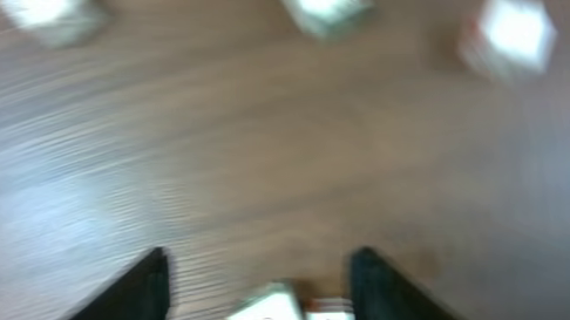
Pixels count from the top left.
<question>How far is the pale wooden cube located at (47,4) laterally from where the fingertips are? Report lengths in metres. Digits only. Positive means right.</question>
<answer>-0.129</answer>
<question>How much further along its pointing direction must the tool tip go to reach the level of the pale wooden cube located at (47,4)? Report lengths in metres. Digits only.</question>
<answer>0.162</answer>
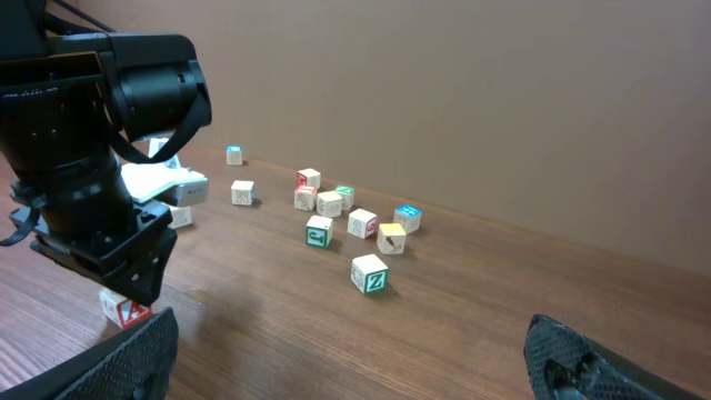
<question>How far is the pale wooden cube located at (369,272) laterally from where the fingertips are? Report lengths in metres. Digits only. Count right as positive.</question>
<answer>0.017</answer>
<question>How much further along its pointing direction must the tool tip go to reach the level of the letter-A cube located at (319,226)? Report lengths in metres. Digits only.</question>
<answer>0.342</answer>
